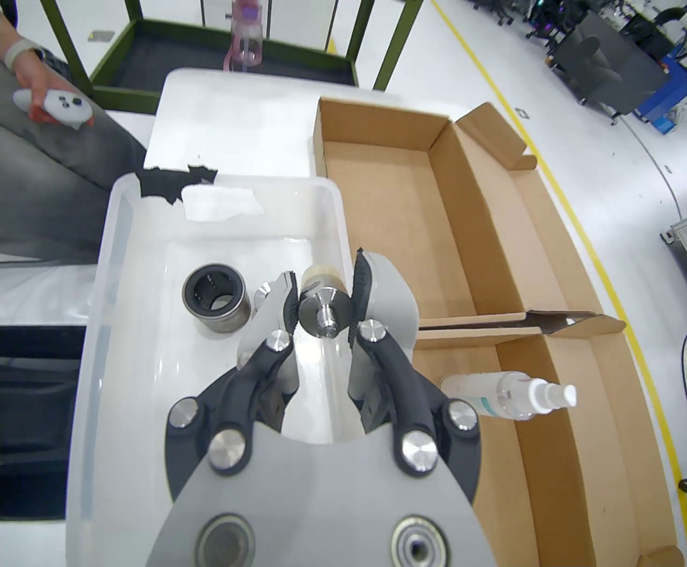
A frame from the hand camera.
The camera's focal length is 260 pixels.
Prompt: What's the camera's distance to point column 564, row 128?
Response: 2032 millimetres

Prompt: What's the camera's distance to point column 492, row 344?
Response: 321 millimetres

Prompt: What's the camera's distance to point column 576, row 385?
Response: 278 millimetres

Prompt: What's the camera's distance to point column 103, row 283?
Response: 183 millimetres

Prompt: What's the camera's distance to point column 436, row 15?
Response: 2364 millimetres

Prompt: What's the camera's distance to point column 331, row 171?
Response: 384 millimetres

